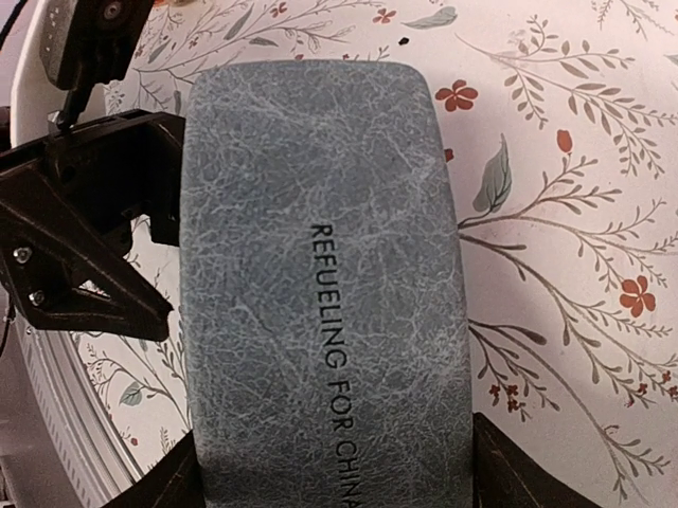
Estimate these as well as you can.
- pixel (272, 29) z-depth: 198 mm
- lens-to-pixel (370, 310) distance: 74 mm
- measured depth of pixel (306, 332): 72 mm
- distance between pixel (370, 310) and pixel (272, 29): 203 mm
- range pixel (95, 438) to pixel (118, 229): 188 mm
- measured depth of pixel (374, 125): 81 mm
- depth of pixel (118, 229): 153 mm
